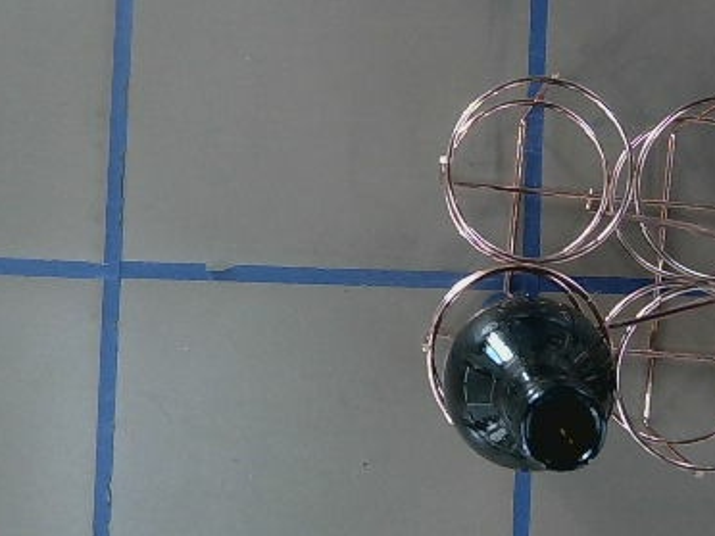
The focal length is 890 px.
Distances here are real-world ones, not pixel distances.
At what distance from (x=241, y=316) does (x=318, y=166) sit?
99 mm

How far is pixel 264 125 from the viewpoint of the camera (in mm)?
531

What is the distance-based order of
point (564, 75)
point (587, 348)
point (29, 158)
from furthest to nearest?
point (29, 158) > point (564, 75) > point (587, 348)

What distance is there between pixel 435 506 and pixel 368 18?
29.0cm

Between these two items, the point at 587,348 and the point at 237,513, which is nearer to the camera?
the point at 587,348

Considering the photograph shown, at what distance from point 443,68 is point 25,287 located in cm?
27.6

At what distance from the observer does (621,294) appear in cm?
50.8

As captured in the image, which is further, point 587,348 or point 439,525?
point 439,525

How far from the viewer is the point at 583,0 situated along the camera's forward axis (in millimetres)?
510

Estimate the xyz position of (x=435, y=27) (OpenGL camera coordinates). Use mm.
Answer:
(46, 142, -519)

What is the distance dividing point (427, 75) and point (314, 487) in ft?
0.824

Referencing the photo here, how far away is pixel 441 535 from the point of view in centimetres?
52.3

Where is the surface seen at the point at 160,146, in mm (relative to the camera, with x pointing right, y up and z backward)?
(-114, 71, -537)

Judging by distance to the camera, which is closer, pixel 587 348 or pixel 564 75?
pixel 587 348

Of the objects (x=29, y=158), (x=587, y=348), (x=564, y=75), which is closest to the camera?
(x=587, y=348)

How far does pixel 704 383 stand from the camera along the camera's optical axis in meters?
0.503

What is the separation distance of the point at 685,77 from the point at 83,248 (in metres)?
0.368

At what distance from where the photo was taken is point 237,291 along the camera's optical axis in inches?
21.03

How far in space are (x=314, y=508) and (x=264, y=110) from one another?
23.6cm

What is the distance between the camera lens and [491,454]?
35.9 cm

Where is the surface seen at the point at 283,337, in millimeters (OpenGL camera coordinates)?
(-43, -41, -532)

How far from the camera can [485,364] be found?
35.0 centimetres

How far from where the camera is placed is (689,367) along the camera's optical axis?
1.652ft
